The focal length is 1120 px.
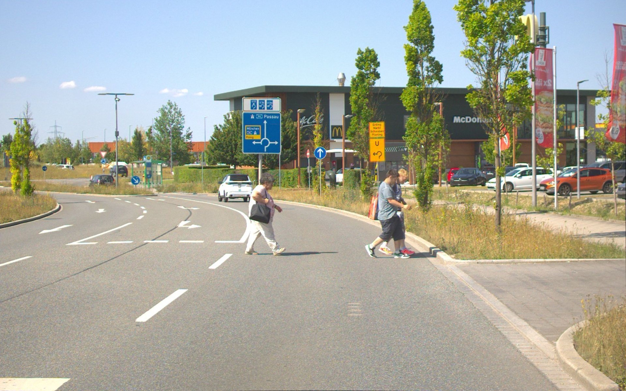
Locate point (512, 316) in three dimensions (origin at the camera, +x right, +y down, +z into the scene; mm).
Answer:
(2167, 1330, 11992)

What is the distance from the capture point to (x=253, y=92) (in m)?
70.4

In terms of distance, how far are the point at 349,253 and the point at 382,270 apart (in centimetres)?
326

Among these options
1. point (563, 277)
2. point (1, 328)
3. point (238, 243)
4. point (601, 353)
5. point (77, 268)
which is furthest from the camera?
point (238, 243)

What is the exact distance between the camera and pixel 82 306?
12.5m

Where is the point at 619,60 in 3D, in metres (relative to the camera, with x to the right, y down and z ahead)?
(11.53, -4.86, 41.65)

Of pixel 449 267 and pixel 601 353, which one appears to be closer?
pixel 601 353

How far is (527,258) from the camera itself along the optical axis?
1891cm

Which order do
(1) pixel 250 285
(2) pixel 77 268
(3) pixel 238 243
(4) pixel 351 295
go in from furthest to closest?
(3) pixel 238 243, (2) pixel 77 268, (1) pixel 250 285, (4) pixel 351 295

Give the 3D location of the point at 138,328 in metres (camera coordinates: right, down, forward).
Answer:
(-1.66, 1.32, 10.77)

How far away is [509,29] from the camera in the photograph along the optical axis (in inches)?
867

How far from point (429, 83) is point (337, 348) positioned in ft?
81.3

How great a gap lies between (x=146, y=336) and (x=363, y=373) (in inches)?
107

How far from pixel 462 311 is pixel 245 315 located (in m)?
2.39

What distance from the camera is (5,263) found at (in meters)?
18.6

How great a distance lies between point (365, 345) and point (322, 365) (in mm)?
1124

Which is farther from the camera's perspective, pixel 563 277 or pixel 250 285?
pixel 563 277

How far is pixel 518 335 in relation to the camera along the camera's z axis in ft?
34.9

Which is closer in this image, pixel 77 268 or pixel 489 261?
pixel 77 268

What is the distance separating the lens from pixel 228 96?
230 ft

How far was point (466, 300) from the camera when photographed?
44.1 ft

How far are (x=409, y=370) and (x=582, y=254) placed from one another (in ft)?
34.2

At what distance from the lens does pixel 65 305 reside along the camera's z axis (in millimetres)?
12539
